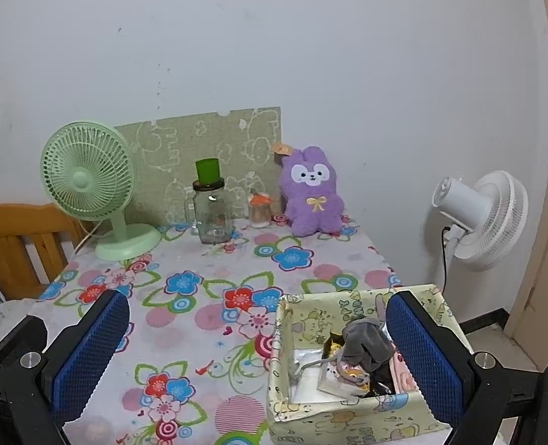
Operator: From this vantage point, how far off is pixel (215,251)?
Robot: Along the camera's viewing axis, pixel (215,251) is 68.0 centimetres out.
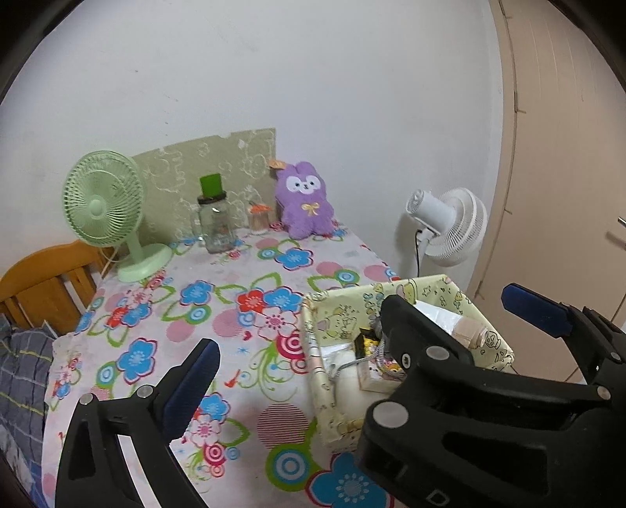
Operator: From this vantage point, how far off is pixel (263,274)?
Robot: Along the camera's viewing axis, pixel (263,274) is 48.1 centimetres out.
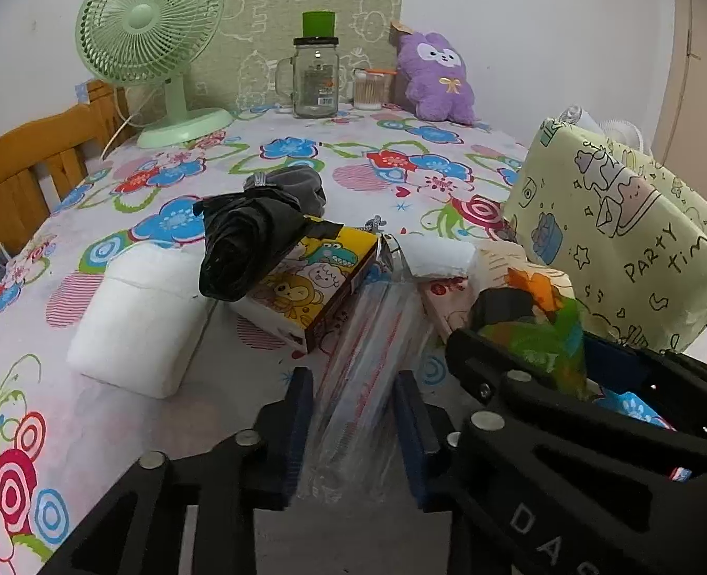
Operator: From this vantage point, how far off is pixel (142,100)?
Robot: Along the camera's viewing axis, pixel (142,100) is 46.7 centimetres out.
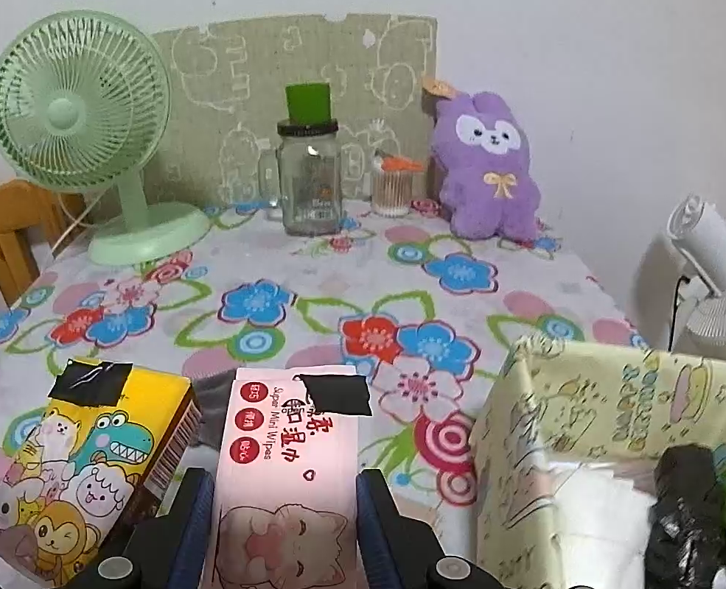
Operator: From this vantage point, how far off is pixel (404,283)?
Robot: Along the camera's viewing axis, pixel (404,283) is 47.4 centimetres out.
